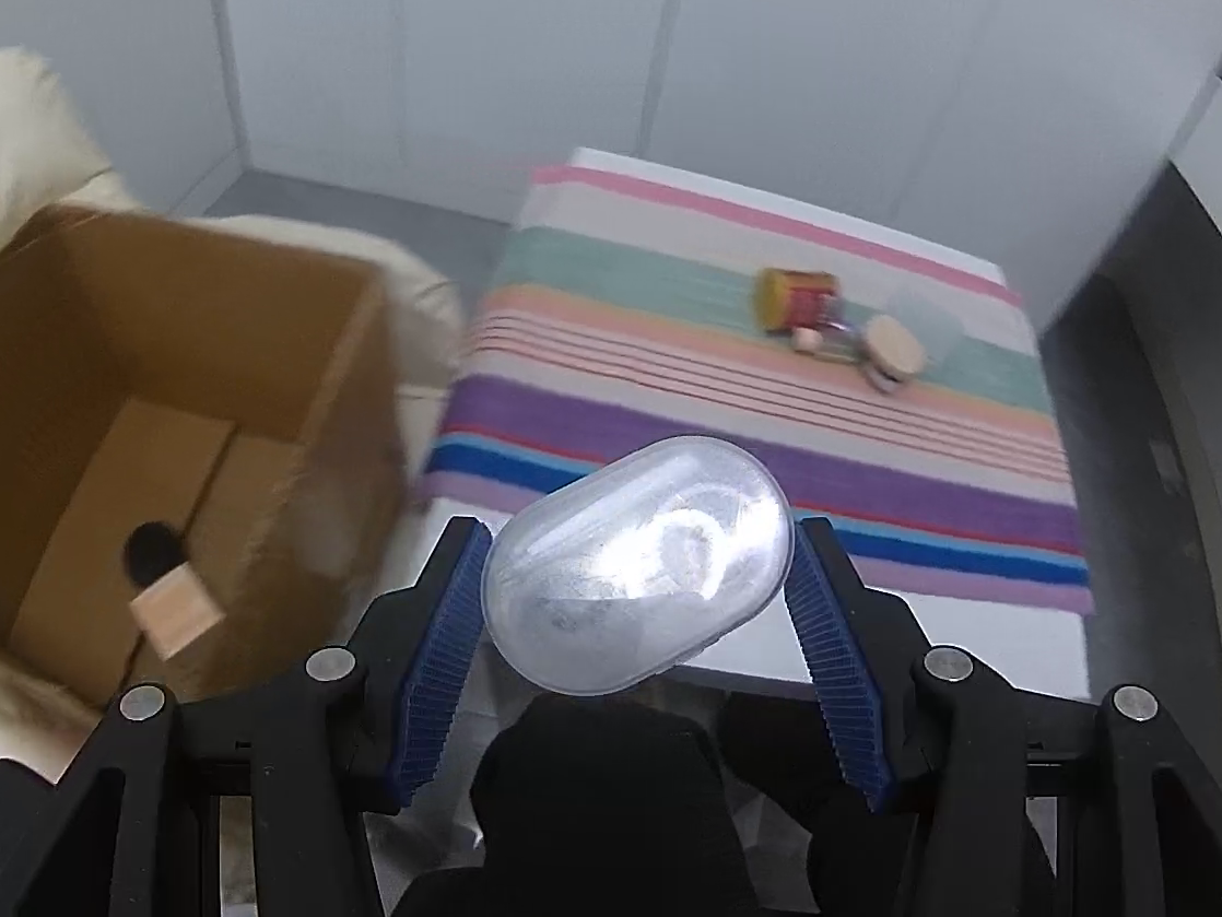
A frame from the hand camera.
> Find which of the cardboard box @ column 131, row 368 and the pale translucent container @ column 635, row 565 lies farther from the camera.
The cardboard box is deeper.
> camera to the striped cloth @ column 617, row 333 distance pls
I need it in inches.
Looks like 22.3 in.
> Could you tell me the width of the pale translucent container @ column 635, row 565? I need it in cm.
I'd put it at 4.0 cm.
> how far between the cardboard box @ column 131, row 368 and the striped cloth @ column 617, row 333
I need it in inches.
It comes to 16.5 in.
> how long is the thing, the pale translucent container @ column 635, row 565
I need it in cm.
I'd guess 6.1 cm.
